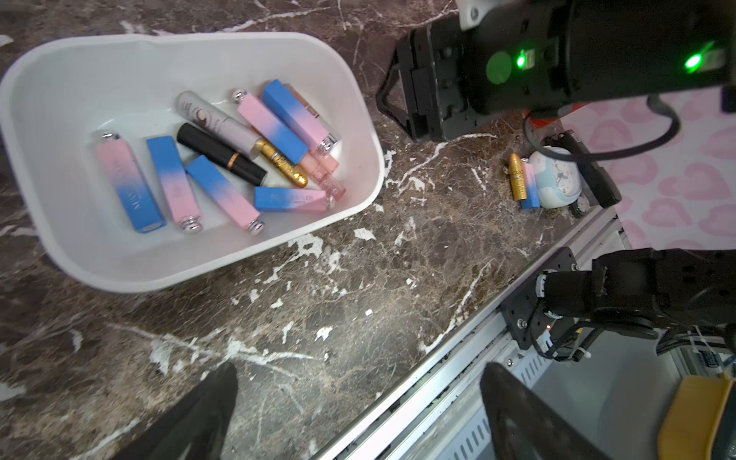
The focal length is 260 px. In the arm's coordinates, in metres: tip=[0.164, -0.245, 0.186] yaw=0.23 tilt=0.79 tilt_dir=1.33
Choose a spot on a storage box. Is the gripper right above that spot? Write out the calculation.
Storage box: pixel (85, 85)
Going straight down, the gripper lands at: (283, 322)
Error right in the image ≈ -0.158 m
Error up in the image ≈ 0.166 m
Image right, in the arm's axes = (cos(yaw), sin(yaw)) = (cos(0.23), sin(0.23)) = (0.974, 0.228)
Image up, in the arm's axes = (-sin(yaw), cos(yaw)) = (-0.228, 0.974)
Move = error right * image right + error up * image up = -0.158 * (0.974, 0.228) + 0.166 * (-0.228, 0.974) = (-0.192, 0.126) m
Goal = tip + move = (0.164, -0.245) + (-0.192, 0.126) = (-0.028, -0.119) m
Distance to move = sqrt((-0.192)^2 + 0.126^2) = 0.230 m
Lined up (within 0.02 m)? 0.230 >= 0.02, so no
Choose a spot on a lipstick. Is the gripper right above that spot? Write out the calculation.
Lipstick: pixel (193, 138)
Going straight down, the gripper lands at: (283, 322)
Error right in the image ≈ -0.092 m
Error up in the image ≈ 0.153 m
Image right, in the arm's axes = (cos(yaw), sin(yaw)) = (cos(0.23), sin(0.23)) = (0.974, 0.228)
Image up, in the arm's axes = (-sin(yaw), cos(yaw)) = (-0.228, 0.974)
Move = error right * image right + error up * image up = -0.092 * (0.974, 0.228) + 0.153 * (-0.228, 0.974) = (-0.124, 0.128) m
Goal = tip + move = (0.164, -0.245) + (-0.124, 0.128) = (0.040, -0.117) m
Distance to move = sqrt((-0.124)^2 + 0.128^2) = 0.178 m
Lined up (within 0.02 m)? 0.178 >= 0.02, so no
